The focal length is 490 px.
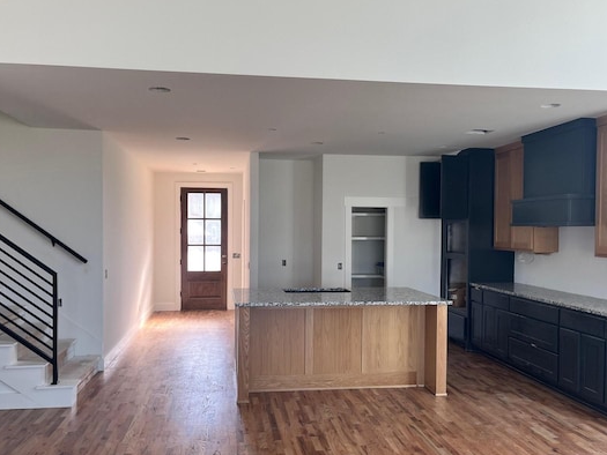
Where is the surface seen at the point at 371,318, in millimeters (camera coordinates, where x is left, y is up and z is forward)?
(-635, -846, 4519)

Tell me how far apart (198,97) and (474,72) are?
1.95 meters

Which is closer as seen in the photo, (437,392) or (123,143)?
(437,392)

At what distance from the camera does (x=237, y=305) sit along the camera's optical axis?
13.5 ft

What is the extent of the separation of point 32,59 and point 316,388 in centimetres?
339

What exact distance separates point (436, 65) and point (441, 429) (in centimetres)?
259

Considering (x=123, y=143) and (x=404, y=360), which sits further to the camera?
(x=123, y=143)

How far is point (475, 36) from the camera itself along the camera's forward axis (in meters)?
3.29

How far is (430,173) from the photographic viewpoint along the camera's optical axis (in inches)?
253

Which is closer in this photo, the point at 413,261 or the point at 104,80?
the point at 104,80

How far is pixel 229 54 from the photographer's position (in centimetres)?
309

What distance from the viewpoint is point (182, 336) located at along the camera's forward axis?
6.62 meters

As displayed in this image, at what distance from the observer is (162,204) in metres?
8.54

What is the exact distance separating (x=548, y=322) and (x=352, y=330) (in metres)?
1.78

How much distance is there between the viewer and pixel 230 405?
404 cm

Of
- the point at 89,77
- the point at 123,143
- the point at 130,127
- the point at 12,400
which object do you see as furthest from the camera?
the point at 123,143

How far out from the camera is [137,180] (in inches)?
269

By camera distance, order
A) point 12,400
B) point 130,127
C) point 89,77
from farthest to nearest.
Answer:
point 130,127
point 12,400
point 89,77

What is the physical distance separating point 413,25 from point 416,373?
9.97 ft

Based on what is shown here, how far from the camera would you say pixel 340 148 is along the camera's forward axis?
5890mm

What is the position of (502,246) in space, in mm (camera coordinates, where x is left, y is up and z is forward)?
(-2338, -226, 5720)

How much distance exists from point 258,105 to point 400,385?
2834 millimetres

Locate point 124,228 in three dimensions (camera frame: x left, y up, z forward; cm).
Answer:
(223, -1, 605)
